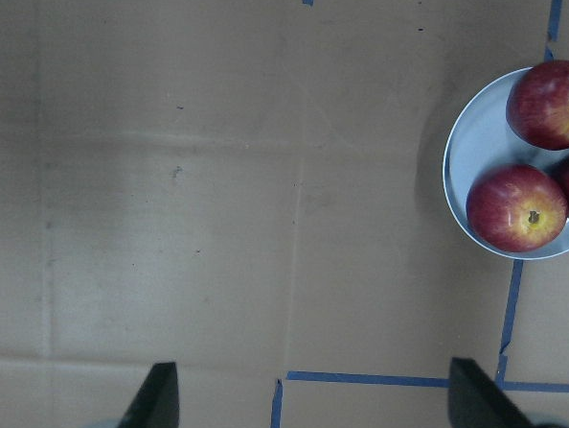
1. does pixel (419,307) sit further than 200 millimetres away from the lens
Yep
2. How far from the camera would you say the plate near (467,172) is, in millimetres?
436 millimetres from the camera.
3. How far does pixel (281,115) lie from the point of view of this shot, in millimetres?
The depth is 425 millimetres.
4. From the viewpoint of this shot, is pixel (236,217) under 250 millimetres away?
Nope
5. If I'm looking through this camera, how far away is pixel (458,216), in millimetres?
Somewhere near 431 millimetres.
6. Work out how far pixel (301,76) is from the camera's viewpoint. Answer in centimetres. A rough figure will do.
42 centimetres, roughly.
